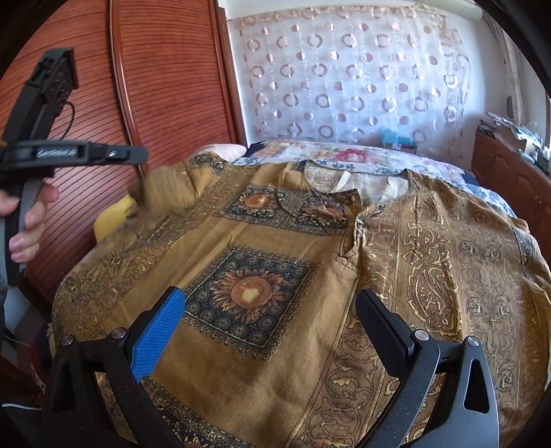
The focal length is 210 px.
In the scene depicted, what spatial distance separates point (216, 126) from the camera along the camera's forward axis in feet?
3.67

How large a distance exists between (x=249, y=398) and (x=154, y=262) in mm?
177

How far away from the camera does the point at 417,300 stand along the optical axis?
13.3 centimetres

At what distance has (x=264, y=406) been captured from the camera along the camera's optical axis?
0.310ft

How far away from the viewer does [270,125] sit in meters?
2.08

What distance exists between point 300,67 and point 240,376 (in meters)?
2.19

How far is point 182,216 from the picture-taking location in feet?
0.93

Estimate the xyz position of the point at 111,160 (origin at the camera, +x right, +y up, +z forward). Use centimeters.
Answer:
(-14.1, 6.1, 14.3)

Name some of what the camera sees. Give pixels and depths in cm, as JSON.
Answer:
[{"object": "mustard sunflower-print blouse", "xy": [276, 262], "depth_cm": 19.4}]

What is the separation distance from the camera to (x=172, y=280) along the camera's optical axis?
7.49 inches

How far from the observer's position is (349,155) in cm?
112.3

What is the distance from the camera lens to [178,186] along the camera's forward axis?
0.31 m

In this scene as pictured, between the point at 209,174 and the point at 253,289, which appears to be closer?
the point at 253,289

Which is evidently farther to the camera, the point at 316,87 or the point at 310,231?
the point at 316,87

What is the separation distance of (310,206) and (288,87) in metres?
2.02

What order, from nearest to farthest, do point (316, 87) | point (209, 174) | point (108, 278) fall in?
point (108, 278) < point (209, 174) < point (316, 87)

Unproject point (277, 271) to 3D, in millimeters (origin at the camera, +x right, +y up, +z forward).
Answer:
(7, -38, 185)

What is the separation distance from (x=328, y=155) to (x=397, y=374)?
123.0 centimetres
